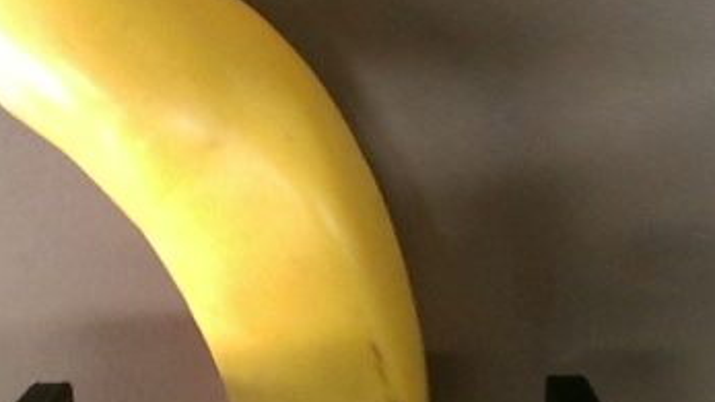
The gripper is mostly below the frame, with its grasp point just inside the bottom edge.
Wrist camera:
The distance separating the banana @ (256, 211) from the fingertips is 6.2 cm.
